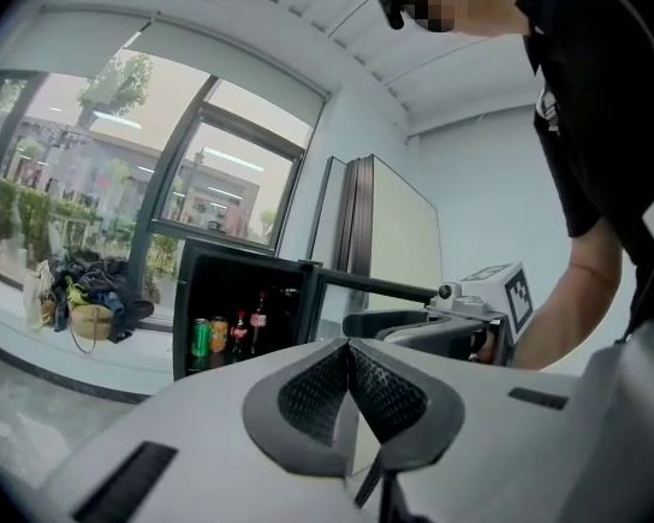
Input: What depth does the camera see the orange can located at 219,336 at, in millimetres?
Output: ~565 mm
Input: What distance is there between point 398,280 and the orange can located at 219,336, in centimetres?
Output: ~86.1 cm
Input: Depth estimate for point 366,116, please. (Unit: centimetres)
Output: ~133.3 cm
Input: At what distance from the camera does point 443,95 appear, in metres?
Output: ~1.153 m
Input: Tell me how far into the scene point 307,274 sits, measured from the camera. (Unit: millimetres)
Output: ~557 mm
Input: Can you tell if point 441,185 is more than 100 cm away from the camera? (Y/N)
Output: Y
